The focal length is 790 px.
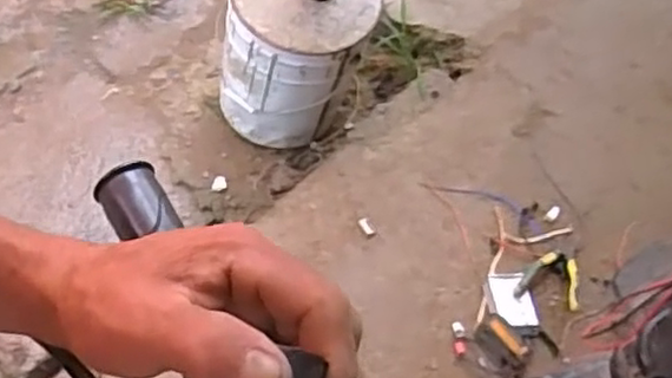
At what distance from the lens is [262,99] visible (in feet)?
5.437

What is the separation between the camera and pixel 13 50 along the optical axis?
74.87 inches

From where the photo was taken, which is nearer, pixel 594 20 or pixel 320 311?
pixel 320 311

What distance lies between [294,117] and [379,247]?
33.9 centimetres

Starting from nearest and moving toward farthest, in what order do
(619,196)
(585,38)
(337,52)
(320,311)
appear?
(320,311), (337,52), (619,196), (585,38)

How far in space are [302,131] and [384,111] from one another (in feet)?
0.597

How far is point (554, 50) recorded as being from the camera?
182.3cm

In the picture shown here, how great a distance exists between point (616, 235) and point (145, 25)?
1165 millimetres

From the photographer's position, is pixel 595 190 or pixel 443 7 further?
pixel 443 7

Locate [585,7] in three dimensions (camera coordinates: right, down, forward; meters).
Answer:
(0.553, -0.407, 1.894)

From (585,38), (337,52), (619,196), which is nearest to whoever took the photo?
(337,52)

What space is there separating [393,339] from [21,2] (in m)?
1.301

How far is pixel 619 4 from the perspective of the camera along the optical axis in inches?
75.78

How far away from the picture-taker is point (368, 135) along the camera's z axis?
1.672m

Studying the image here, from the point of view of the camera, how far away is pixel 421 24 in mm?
1873

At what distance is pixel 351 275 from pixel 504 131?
46.1 cm

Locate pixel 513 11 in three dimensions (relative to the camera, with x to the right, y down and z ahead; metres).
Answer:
(0.399, -0.406, 1.901)

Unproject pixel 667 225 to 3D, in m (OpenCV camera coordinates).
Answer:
(0.623, 0.069, 1.624)

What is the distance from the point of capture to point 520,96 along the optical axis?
5.748ft

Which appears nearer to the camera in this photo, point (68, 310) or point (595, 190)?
point (68, 310)

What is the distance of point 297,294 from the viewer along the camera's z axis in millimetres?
294

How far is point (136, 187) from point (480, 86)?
1437mm

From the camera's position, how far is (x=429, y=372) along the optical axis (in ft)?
4.689
